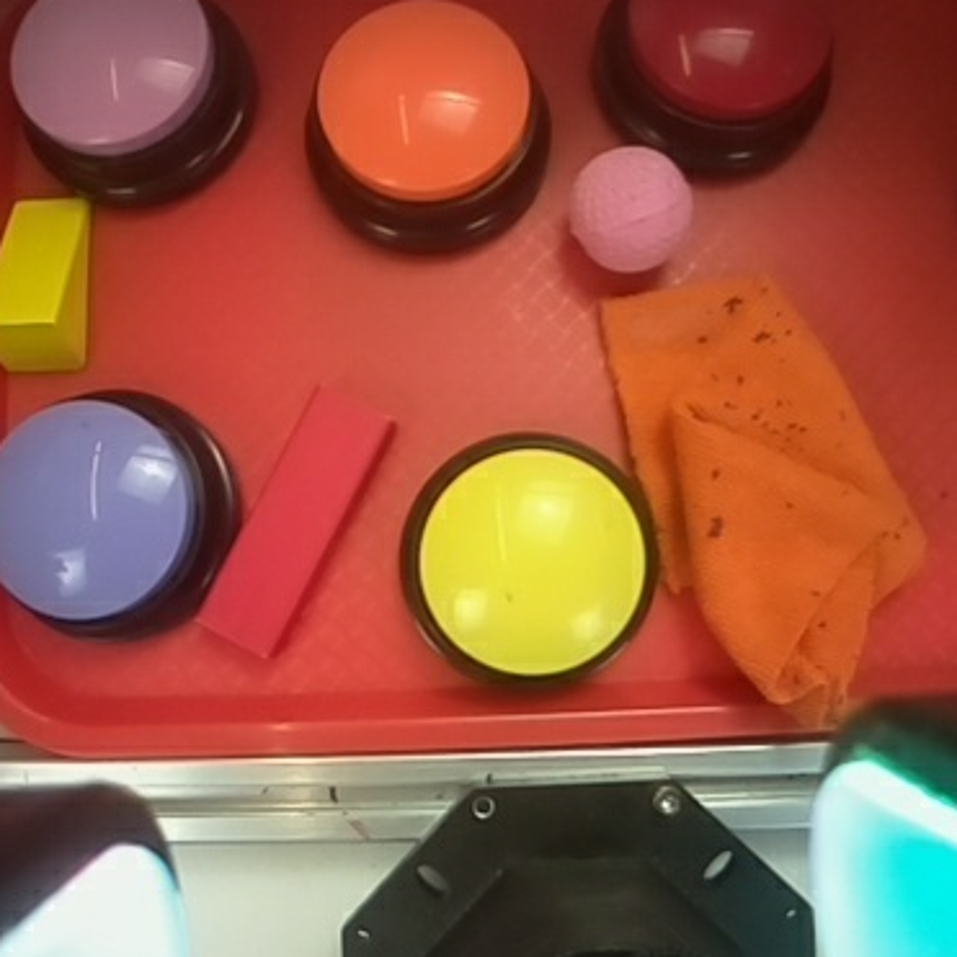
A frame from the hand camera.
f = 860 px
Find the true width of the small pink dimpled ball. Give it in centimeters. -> 4.1
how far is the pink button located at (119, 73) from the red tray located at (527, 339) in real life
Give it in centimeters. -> 16.2
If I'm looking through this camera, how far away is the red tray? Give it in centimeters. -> 29.7
